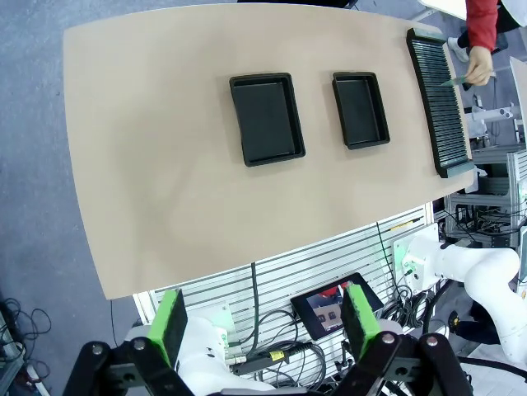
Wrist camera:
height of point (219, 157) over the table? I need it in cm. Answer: approximately 0.0 centimeters
